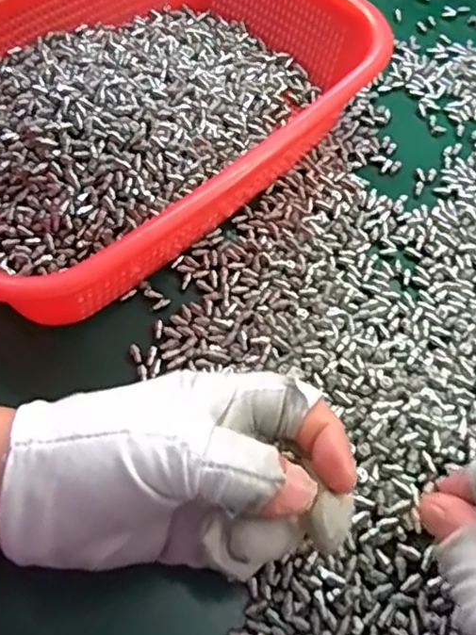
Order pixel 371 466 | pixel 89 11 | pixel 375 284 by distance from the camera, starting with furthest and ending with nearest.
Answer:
pixel 89 11 → pixel 375 284 → pixel 371 466

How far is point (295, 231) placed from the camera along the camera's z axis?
1.165 ft

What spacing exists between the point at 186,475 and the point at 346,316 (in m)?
0.151

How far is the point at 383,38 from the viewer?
0.342 metres

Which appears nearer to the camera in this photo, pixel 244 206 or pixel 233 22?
pixel 244 206

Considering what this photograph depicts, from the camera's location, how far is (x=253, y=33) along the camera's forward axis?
0.425 meters

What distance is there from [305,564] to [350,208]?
18.9 cm

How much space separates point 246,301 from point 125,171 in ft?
0.320

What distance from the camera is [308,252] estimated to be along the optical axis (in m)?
0.349

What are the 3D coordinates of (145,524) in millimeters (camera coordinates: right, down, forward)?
(-33, 71, 236)

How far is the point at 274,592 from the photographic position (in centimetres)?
28.0

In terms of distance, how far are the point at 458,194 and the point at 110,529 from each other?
27.6 centimetres

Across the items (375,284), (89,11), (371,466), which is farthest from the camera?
(89,11)

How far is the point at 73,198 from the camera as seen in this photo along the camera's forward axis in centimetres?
32.7

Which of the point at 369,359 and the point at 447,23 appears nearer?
the point at 369,359

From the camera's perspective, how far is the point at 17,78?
13.96 inches

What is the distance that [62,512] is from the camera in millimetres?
221

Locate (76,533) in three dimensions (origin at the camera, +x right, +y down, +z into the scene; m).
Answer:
(-0.055, 0.071, 0.226)

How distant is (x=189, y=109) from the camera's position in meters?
0.362

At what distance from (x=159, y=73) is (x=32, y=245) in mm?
137

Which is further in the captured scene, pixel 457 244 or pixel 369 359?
pixel 457 244

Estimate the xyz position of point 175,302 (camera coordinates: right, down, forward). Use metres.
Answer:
(-0.034, -0.009, 0.339)

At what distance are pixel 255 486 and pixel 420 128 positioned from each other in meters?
0.288
